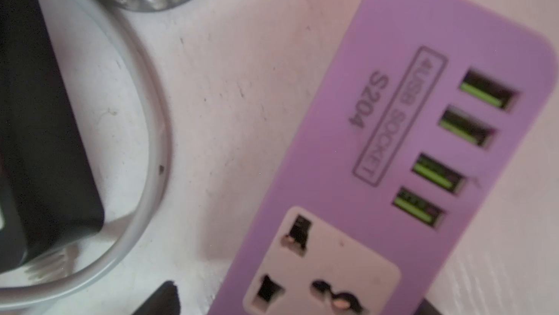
### Up or down in the image to point at the purple power strip? Tell me briefly.
Up, in the image.

### Give the horizontal offset in the image from the fingertips to the purple power strip. Use centimetres. Tell me briefly.
That's 3.7 centimeters right.

